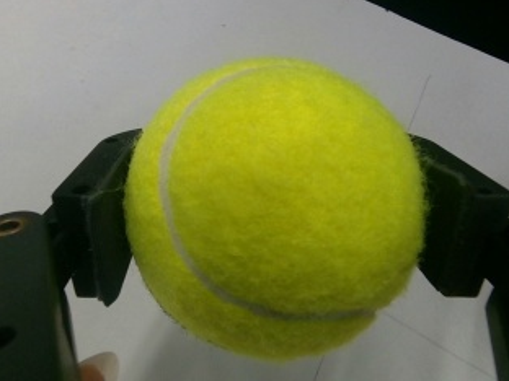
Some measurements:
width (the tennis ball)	5.0 cm
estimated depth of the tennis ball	4.9 cm
